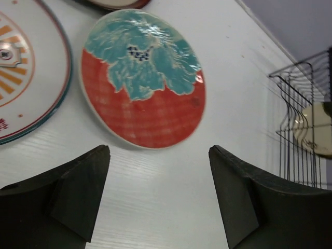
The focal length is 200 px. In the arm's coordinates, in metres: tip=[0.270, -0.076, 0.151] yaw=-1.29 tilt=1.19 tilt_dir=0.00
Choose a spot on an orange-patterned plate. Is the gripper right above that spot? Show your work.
Orange-patterned plate: pixel (23, 72)
Spot straight below the gripper: (100, 160)
Offset right in the picture: about -0.096 m
Offset up in the picture: about 0.094 m
Picture right, in the arm's axes = (cos(yaw), sin(yaw)) = (cos(-1.29), sin(-1.29)) = (0.277, -0.961)
Picture up, in the arm's axes = (-sin(yaw), cos(yaw)) = (0.961, 0.277)
Move = offset right * picture right + offset up * picture up = -0.096 * (0.277, -0.961) + 0.094 * (0.961, 0.277) = (0.064, 0.118) m
New position = tip + move = (0.270, -0.076) + (0.064, 0.118) = (0.334, 0.042) m
Distance to move = sqrt(0.064^2 + 0.118^2) = 0.134 m
Lined up (within 0.02 m)? 0.134 >= 0.02, so no
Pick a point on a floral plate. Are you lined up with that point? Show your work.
Floral plate: pixel (143, 78)
Spot straight below the gripper: (100, 160)
Offset right in the picture: about 0.053 m
Offset up in the picture: about 0.125 m
Picture right, in the arm's axes = (cos(yaw), sin(yaw)) = (cos(-1.29), sin(-1.29)) = (0.277, -0.961)
Picture up, in the arm's axes = (-sin(yaw), cos(yaw)) = (0.961, 0.277)
Move = offset right * picture right + offset up * picture up = 0.053 * (0.277, -0.961) + 0.125 * (0.961, 0.277) = (0.135, -0.016) m
New position = tip + move = (0.270, -0.076) + (0.135, -0.016) = (0.405, -0.092) m
Distance to move = sqrt(0.135^2 + (-0.016)^2) = 0.136 m
Lined up (within 0.02 m)? 0.136 >= 0.02, so no
